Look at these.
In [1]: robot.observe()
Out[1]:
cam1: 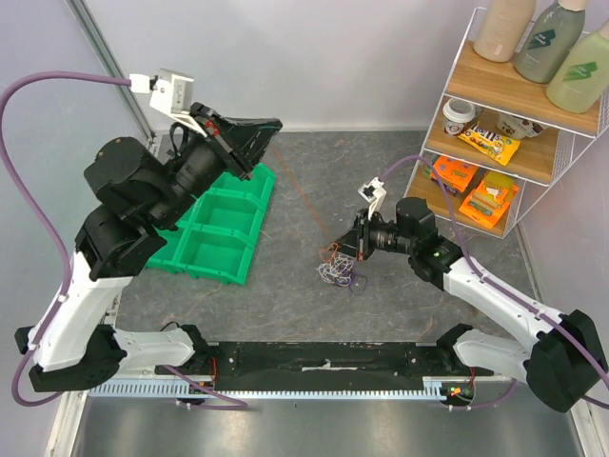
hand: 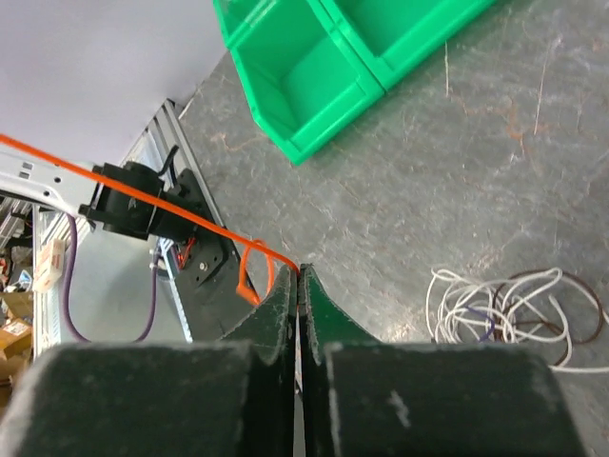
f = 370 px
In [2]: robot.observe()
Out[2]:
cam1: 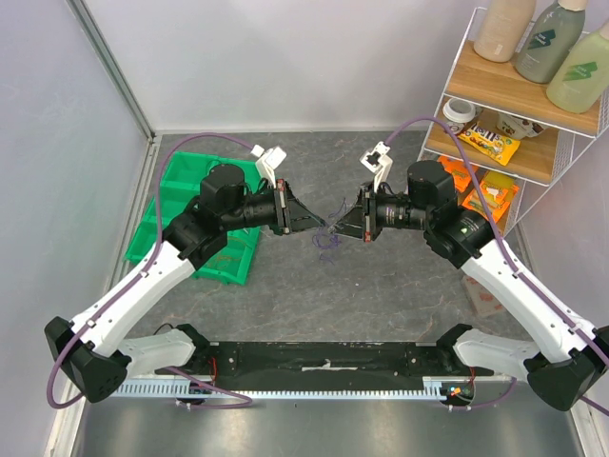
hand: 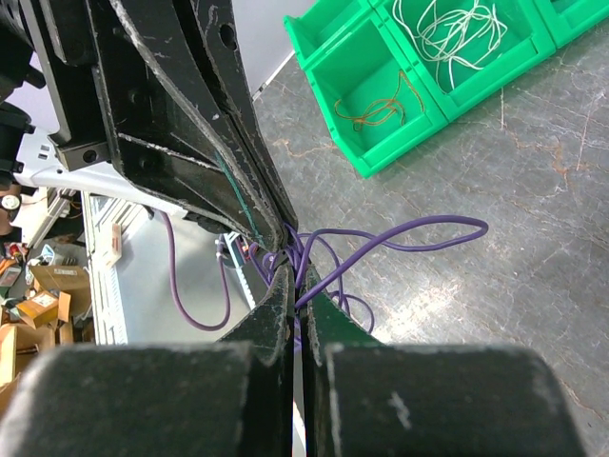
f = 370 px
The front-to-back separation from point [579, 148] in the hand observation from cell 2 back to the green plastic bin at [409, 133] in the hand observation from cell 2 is 78 millimetres.
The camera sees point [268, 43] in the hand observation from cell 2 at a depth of 723 millimetres.
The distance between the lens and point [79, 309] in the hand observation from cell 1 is 709 millimetres.
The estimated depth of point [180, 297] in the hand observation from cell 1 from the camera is 515 millimetres.
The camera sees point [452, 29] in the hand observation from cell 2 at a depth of 476 millimetres.
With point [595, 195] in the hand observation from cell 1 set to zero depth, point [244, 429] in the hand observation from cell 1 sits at -222 millimetres.
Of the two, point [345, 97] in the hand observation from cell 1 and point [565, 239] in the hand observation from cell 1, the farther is point [345, 97] in the hand observation from cell 1.
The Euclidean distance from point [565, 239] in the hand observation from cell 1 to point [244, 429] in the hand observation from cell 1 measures 297 millimetres.
